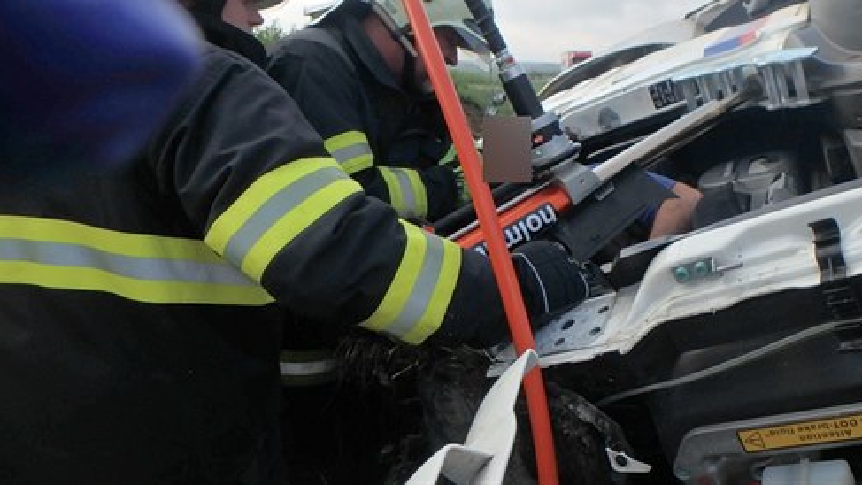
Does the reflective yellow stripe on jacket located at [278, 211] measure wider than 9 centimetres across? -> no
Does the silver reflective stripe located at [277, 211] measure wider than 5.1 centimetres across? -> no
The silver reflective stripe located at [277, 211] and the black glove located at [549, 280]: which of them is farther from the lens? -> the black glove
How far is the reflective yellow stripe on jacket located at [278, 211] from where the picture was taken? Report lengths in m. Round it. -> 1.12 metres
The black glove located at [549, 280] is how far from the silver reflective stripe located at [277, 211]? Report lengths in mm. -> 368 millimetres
